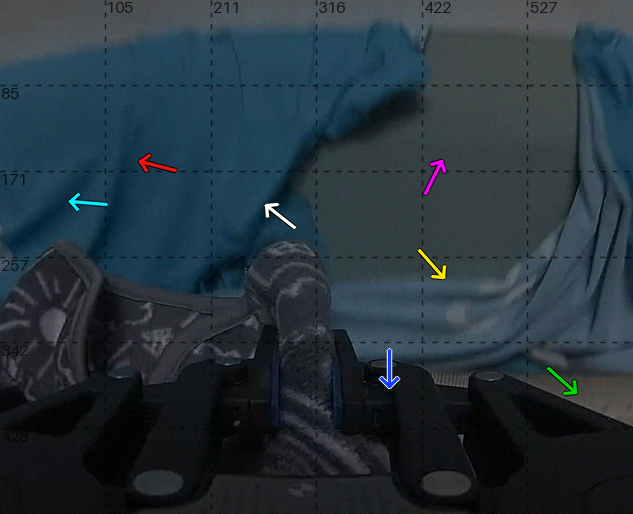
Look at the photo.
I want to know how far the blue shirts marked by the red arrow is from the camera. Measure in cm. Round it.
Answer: It's about 25cm away.
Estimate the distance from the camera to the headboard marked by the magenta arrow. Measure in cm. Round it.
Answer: 21cm or so.
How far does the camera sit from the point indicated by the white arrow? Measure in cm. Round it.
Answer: I'd say 23cm.
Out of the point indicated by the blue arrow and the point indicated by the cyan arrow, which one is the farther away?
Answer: The point indicated by the cyan arrow is the farther one.
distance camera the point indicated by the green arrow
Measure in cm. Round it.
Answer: The camera is 20cm from the point indicated by the green arrow.
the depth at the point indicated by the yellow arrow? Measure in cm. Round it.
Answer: About 22cm.
